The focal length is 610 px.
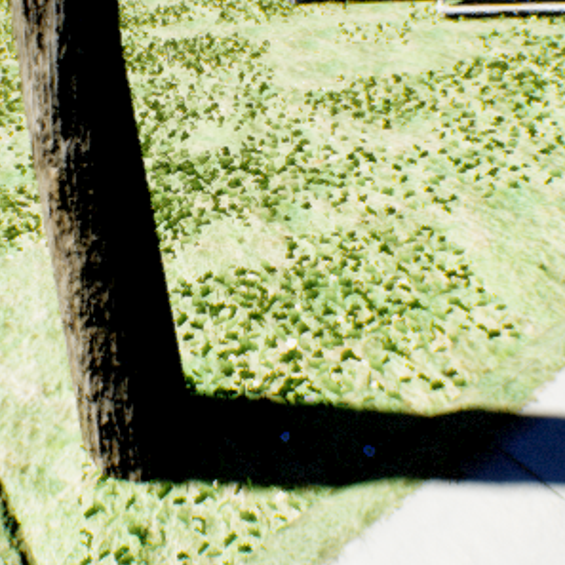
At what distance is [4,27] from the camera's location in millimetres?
12172

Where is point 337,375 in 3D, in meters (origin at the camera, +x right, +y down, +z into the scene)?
(0.36, 0.63, 4.81)

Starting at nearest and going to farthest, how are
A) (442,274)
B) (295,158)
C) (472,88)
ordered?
(442,274) < (295,158) < (472,88)

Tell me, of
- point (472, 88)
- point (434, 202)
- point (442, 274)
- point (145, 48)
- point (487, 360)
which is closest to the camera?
point (487, 360)

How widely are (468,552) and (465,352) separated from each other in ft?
5.19

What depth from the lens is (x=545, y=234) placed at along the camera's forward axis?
245 inches

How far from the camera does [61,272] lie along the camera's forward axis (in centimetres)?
316

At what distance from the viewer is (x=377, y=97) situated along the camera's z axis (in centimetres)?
880

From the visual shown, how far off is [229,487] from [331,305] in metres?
1.73

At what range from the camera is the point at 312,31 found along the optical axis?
37.6ft

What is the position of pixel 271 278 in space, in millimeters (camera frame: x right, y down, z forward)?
(-133, -76, 5604)

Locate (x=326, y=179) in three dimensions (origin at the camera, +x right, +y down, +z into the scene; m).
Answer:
(0.45, -1.18, 6.83)

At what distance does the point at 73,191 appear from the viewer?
9.09 feet

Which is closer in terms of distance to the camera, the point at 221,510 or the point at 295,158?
the point at 221,510

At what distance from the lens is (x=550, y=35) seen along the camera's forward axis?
10.8 m

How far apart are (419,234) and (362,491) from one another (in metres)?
2.87

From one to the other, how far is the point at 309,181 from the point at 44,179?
14.4 ft

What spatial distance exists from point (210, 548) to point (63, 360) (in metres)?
1.85

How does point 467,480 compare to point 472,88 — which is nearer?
point 467,480

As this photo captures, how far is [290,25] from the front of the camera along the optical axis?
38.7 ft

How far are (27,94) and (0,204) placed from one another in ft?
14.3

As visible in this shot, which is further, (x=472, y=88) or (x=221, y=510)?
(x=472, y=88)

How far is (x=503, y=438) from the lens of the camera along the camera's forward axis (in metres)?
4.36
